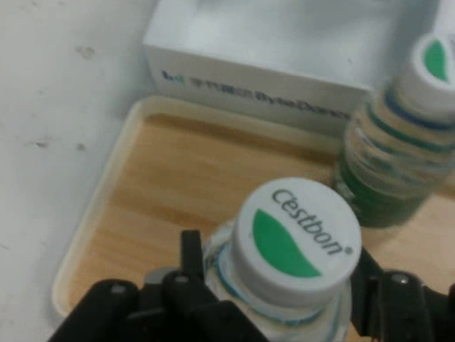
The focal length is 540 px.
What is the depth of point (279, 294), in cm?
13.9
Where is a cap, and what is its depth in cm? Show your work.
Location: (296, 237)
Endpoints: (281, 305), (312, 181)
Apparent size = √((312 − 281)² + (305 − 181)²) = 128 px
Actual size ≈ 3.7 cm
Depth = focal length × actual size ÷ apparent size = 540 × 3.7 ÷ 128 = 15.6 cm
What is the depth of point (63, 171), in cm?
45.9
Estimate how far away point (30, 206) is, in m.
0.452
